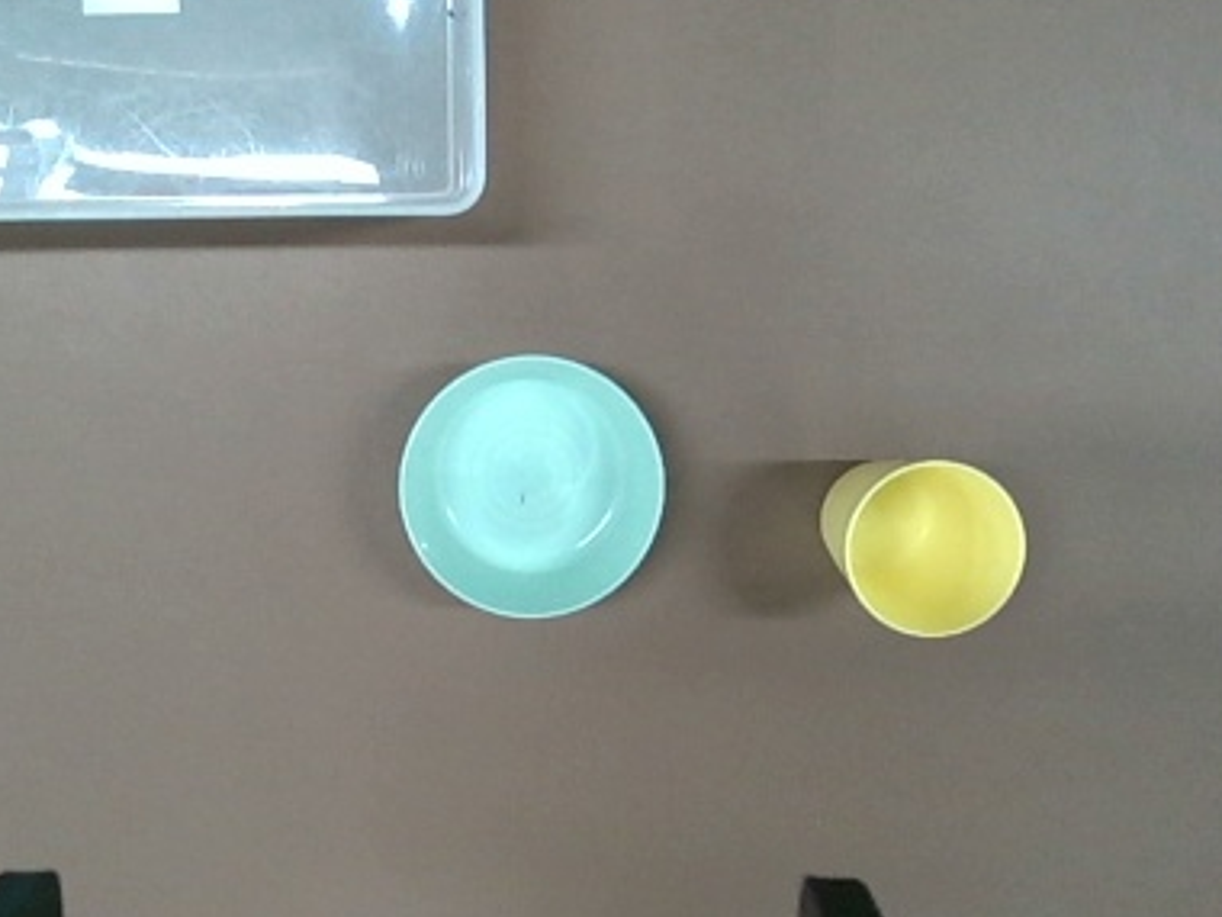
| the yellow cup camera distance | 56.3 centimeters. |
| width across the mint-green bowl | 12.3 centimeters. |
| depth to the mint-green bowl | 60.4 centimeters. |
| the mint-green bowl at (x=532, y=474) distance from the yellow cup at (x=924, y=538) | 18.4 centimeters. |
